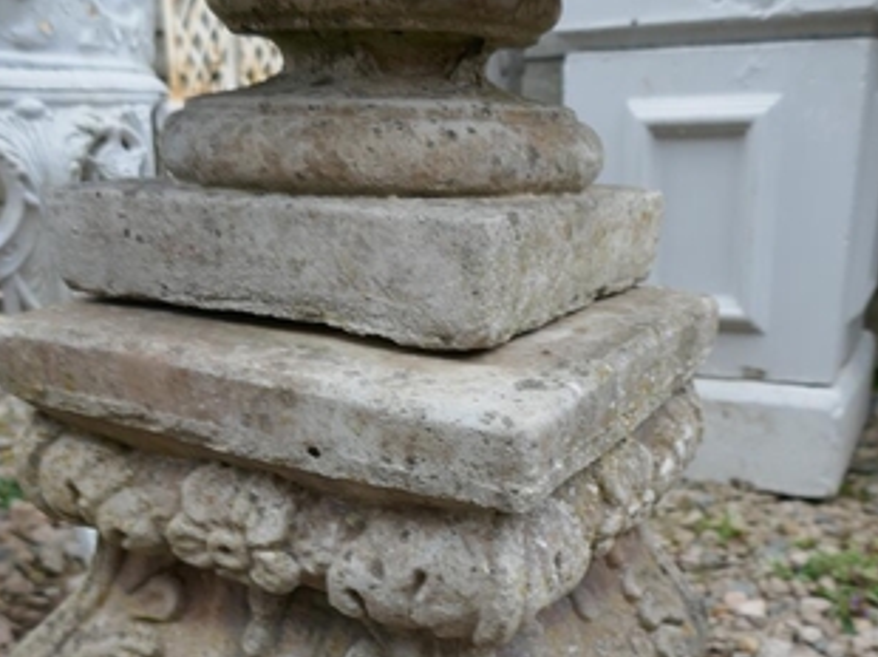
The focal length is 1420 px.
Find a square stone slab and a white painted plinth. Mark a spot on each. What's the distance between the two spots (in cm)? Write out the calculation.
Square stone slab: at (366, 395), depth ~ 78.4 cm
White painted plinth: at (785, 429), depth ~ 144.7 cm
Difference across the image ~ 38.2 cm
Depth difference = 144.7 - 78.4 = 66.3 cm
Straight-line distance = sqrt(difference across the image**2 + depth difference**2) = sqrt(38.2**2 + 66.3**2) = 76.5 cm
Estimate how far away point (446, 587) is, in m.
0.80
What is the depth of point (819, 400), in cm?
143.3
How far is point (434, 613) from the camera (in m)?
0.80
